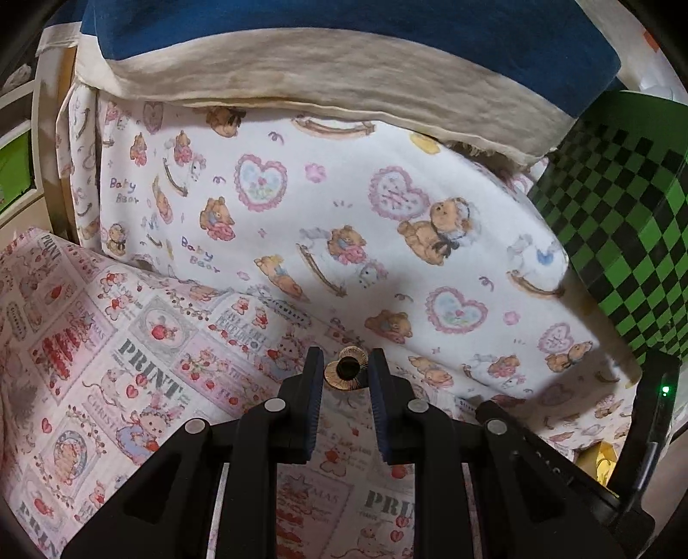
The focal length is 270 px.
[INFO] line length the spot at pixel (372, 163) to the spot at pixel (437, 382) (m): 0.166
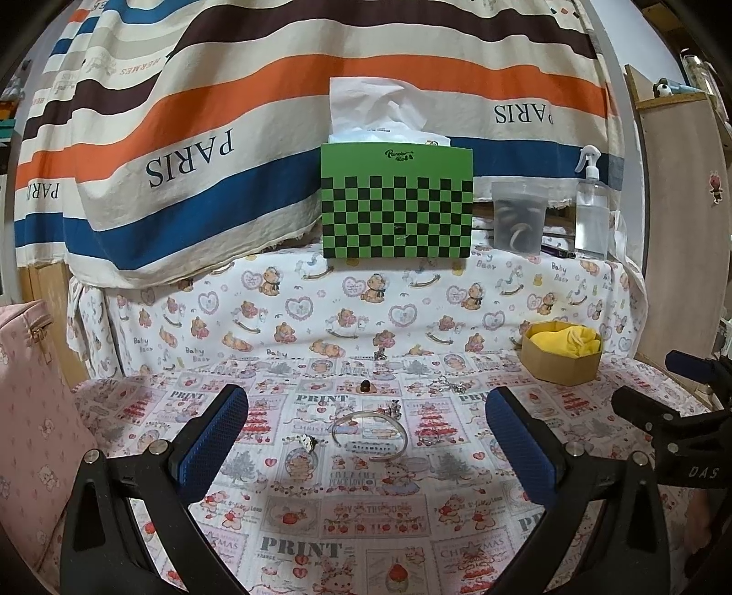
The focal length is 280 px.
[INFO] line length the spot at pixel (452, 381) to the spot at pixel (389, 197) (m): 0.220
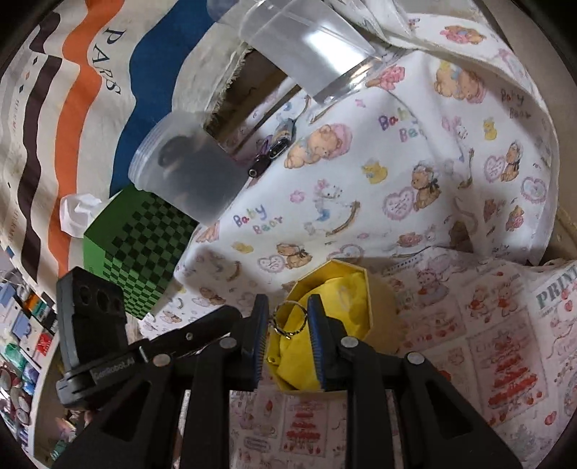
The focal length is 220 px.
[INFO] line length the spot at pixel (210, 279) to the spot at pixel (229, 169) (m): 0.125
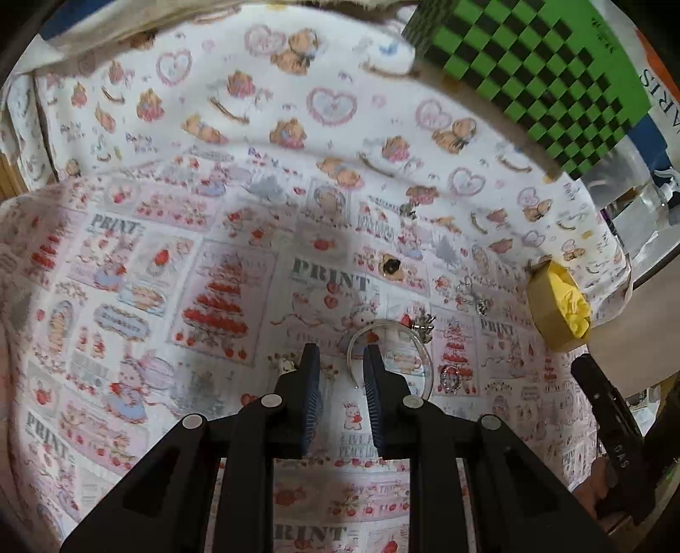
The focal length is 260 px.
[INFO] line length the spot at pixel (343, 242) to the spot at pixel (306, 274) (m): 0.042
